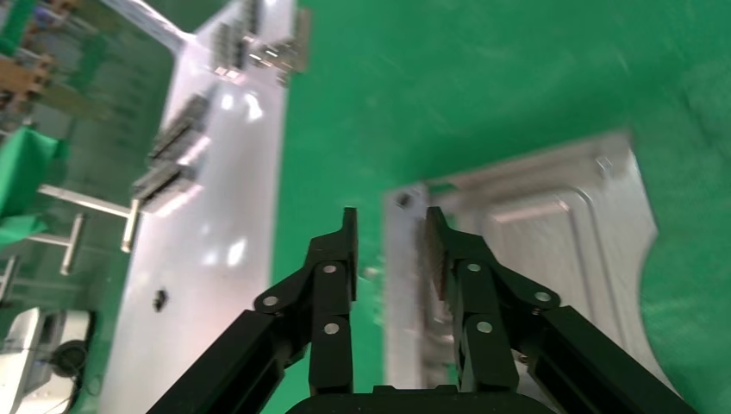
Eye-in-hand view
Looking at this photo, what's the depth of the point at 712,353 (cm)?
13.1cm.

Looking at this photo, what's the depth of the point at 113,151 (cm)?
It's 267.2cm away.

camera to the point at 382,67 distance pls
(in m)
That's 0.266m.

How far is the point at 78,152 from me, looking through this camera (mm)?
About 2804mm from the camera.

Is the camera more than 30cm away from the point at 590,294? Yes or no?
no

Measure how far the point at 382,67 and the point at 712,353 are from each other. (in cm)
Around 23.1cm.

